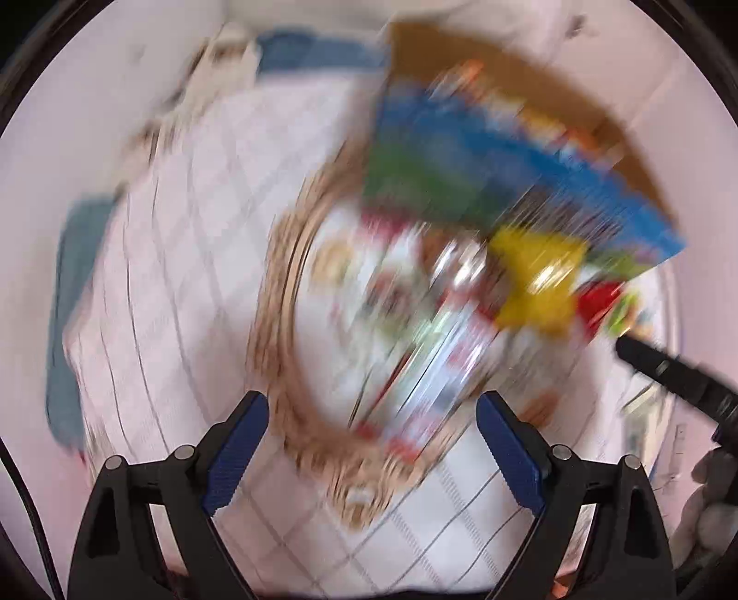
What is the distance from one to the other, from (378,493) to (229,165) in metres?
0.345

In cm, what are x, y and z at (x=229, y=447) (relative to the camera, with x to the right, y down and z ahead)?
(-4.2, 4.3, 7.3)

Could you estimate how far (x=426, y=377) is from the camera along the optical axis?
0.698 feet

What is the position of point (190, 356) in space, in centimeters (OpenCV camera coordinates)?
(-15.4, 4.2, 21.3)

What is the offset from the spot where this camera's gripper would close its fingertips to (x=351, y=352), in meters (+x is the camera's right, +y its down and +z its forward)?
(-0.011, -0.001, 0.086)

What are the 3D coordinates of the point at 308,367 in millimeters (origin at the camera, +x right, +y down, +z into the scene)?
(-45, 45, 213)

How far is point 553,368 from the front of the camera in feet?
0.716

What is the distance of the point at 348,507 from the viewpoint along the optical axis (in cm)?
19.3

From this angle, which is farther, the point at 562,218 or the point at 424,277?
the point at 424,277

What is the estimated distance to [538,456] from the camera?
6.3 cm

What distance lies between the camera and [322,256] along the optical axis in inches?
9.09

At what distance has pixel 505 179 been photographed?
6.03 inches

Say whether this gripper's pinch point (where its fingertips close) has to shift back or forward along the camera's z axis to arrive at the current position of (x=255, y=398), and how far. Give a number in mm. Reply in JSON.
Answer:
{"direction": "back", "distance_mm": 33}

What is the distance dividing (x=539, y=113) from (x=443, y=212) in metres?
0.278

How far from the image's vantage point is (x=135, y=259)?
0.763ft

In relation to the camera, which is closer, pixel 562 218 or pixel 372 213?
pixel 562 218

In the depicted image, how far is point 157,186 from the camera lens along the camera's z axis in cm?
25.4

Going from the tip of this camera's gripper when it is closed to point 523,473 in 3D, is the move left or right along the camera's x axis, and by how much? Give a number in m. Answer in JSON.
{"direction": "right", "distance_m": 0.047}

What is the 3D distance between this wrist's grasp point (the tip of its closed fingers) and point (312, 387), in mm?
93

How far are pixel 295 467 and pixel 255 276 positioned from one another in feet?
0.527

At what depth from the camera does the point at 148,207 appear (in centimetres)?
24.8

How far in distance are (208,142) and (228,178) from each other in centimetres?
8.4

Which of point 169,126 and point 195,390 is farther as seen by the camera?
point 169,126

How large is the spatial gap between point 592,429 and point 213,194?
0.461 meters

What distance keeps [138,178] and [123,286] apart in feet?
0.561
